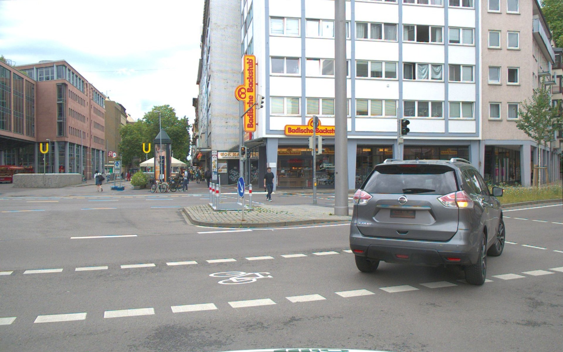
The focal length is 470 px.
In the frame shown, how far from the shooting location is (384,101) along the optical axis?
36644 millimetres

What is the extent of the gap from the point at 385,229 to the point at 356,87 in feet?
102

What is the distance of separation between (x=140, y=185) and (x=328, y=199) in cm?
2431

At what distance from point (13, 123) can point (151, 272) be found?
78195 mm

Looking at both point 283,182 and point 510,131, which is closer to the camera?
point 510,131

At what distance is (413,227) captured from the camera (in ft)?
19.9

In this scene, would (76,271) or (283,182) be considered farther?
(283,182)

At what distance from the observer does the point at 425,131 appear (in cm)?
3718

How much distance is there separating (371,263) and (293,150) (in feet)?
105

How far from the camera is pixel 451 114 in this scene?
3783cm

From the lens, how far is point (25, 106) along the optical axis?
79.2 m

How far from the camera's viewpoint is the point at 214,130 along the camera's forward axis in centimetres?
4810

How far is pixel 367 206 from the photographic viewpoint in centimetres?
645

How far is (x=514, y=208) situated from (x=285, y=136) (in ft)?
63.7

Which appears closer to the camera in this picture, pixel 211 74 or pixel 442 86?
pixel 442 86

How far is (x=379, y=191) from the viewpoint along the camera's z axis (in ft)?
22.8

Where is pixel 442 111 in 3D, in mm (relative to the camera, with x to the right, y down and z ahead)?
(12373, -4670, 37542)

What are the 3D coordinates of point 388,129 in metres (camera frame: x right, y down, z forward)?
(7.89, -3.18, 36.58)

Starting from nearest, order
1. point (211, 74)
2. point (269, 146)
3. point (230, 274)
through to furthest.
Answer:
point (230, 274) → point (269, 146) → point (211, 74)

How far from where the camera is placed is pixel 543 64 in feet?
162

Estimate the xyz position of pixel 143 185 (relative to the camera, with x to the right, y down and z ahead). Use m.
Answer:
(-13.88, 1.13, 46.18)

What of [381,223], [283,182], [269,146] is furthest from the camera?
[283,182]

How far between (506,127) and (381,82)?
1149cm
